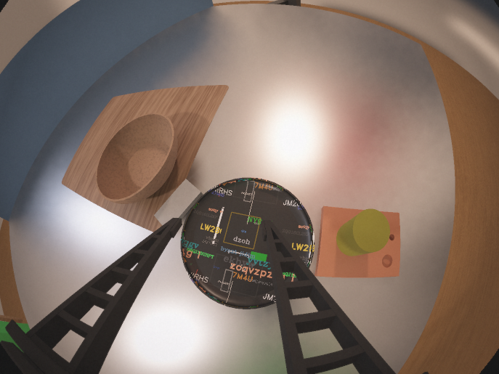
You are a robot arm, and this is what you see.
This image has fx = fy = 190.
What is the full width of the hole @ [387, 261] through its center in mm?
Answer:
14 mm
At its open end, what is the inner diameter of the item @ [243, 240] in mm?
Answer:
133 mm
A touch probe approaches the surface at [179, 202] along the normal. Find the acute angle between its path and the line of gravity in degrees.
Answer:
0 degrees
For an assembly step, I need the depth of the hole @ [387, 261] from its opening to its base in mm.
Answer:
5 mm
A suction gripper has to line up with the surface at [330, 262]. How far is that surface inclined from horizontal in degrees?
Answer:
0 degrees
